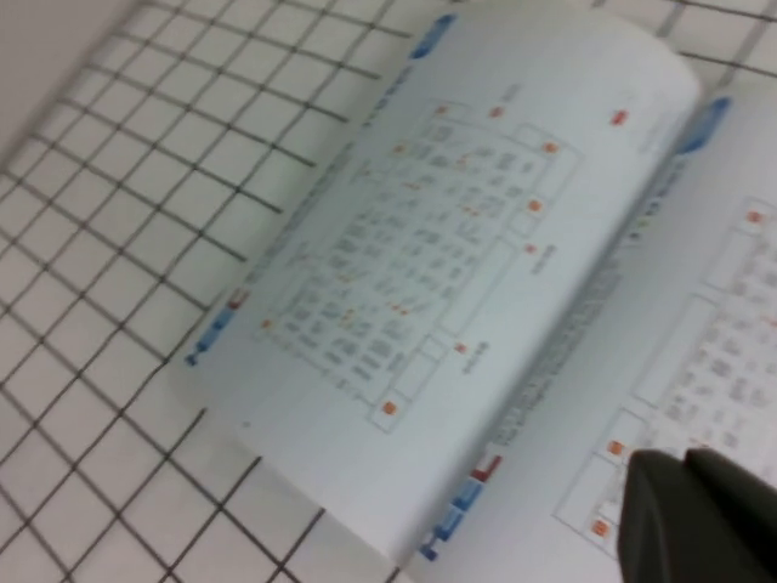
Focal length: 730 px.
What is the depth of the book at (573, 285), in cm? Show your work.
Real size ≈ 30.4 cm
Edge pixels: (373, 545), (726, 89)
Size in the image = √((726 - 373)² + (545 - 89)²) = 577 px
Depth = focal length · real size / size in the image = 730 · 30.4 / 577 = 38.5 cm
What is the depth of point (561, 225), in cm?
39.7
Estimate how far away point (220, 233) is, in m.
0.485
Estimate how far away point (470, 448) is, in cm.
35.2
